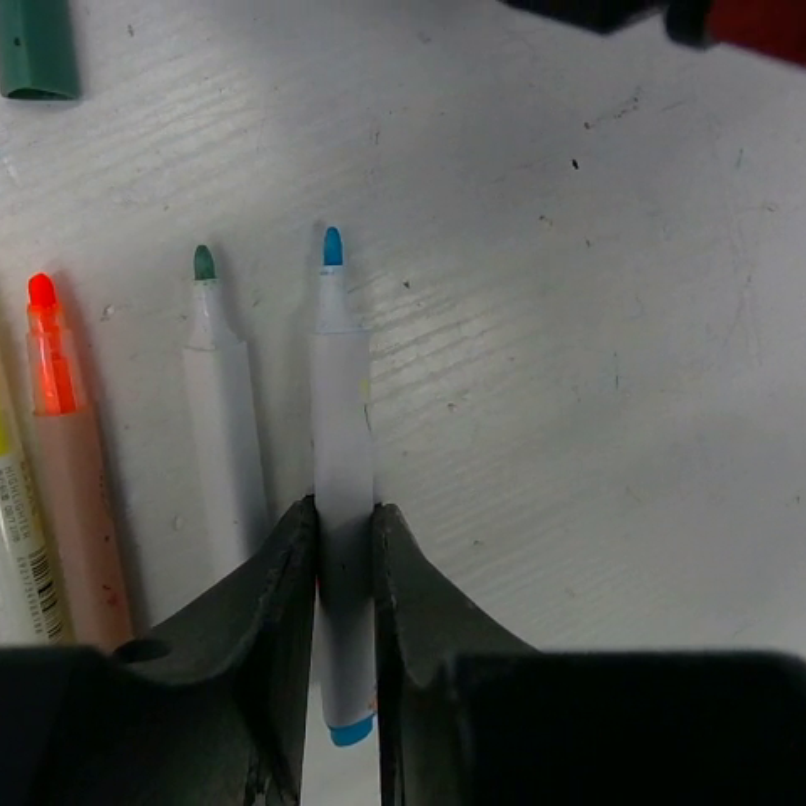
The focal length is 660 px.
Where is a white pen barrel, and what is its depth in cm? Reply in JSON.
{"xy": [343, 405], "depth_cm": 12.2}
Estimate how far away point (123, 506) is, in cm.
14.1
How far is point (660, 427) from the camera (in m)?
0.17
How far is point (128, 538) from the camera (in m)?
0.14
